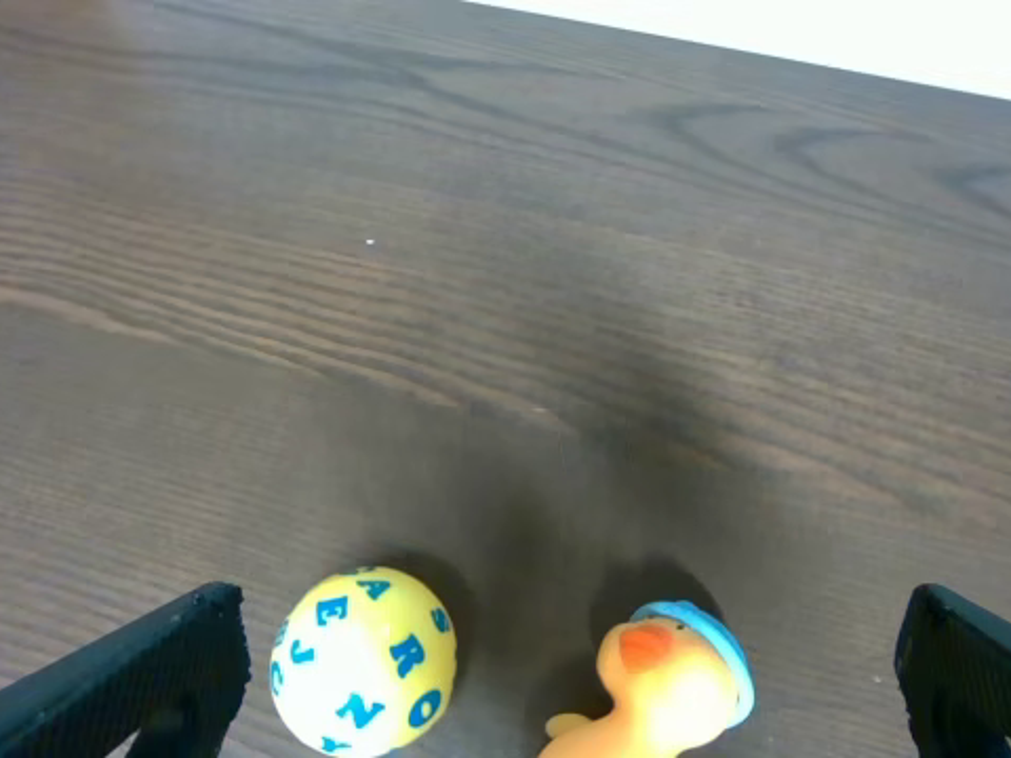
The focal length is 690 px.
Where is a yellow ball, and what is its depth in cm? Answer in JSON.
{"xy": [363, 649], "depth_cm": 22.8}
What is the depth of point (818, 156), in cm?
46.2
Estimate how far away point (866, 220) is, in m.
0.43
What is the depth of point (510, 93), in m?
0.48
